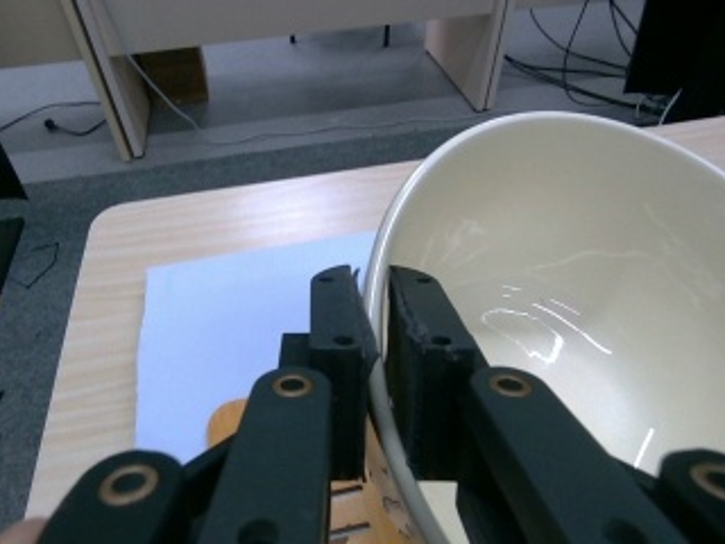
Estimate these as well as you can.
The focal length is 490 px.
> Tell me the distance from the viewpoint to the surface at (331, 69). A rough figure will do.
2.0 meters
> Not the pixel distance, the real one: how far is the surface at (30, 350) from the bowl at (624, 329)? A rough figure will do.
1.2 meters
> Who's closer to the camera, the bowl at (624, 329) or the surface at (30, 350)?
The bowl at (624, 329)
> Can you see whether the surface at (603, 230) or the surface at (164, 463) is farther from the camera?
The surface at (603, 230)
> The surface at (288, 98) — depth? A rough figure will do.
1.8 meters
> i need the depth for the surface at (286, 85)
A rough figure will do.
1.9 meters
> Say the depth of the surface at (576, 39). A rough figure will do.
2.2 meters
